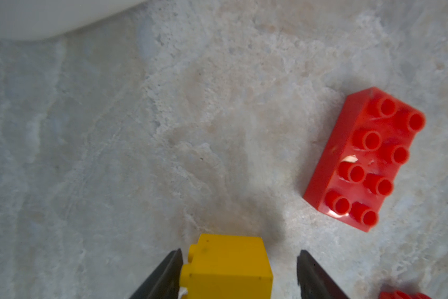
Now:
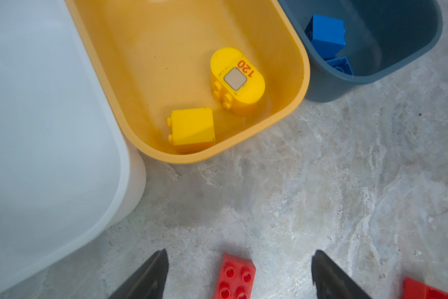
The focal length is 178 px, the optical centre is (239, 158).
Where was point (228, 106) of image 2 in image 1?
out of view
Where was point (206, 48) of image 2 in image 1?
out of view
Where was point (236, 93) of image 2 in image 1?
out of view
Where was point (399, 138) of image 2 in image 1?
out of view
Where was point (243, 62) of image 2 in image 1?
out of view
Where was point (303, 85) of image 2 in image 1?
out of view
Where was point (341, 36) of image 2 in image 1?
out of view
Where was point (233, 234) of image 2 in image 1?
[369, 67]
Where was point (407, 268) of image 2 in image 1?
out of view
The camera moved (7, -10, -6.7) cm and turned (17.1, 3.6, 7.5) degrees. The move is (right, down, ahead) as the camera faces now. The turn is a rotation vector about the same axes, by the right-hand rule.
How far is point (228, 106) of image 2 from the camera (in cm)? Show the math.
In image 1: out of view, so can't triangulate
Depth ≈ 19.6 cm
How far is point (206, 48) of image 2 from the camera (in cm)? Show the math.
In image 1: out of view, so can't triangulate
Depth ≈ 21.8 cm
